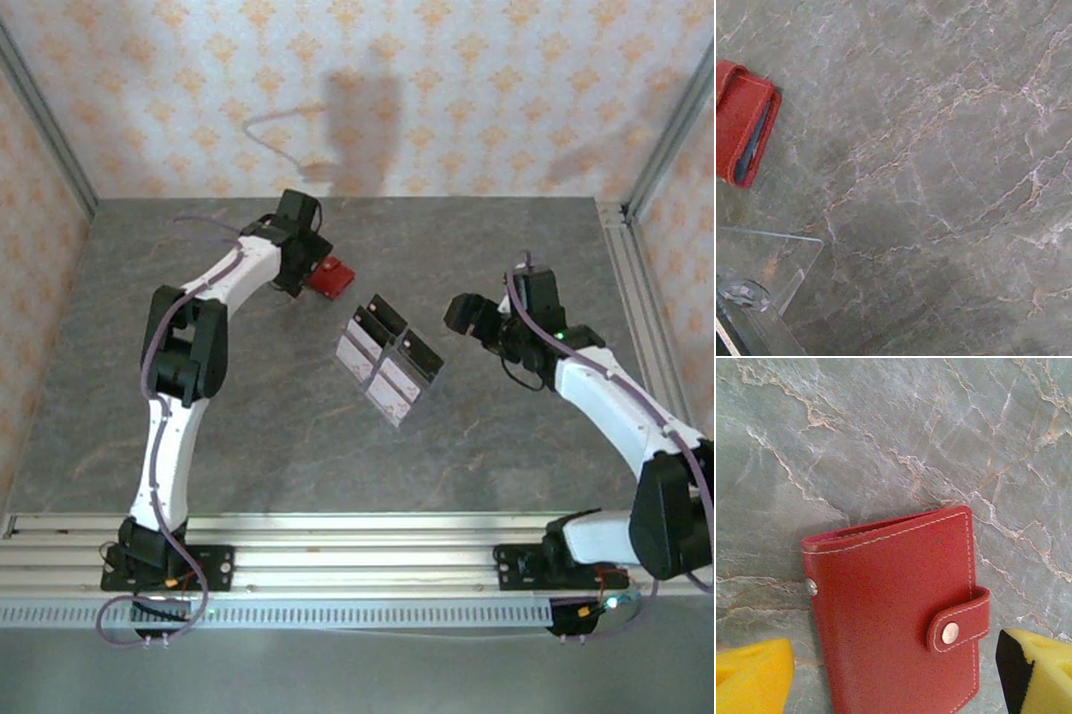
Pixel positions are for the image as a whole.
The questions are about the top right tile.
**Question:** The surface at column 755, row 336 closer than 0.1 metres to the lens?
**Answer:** No

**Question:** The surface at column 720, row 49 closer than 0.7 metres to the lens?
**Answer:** Yes

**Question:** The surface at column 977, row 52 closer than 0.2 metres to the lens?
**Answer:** No

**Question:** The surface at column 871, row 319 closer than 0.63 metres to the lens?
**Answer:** Yes

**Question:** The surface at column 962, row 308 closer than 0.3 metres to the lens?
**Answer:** Yes

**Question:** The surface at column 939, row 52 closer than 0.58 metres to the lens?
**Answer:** Yes

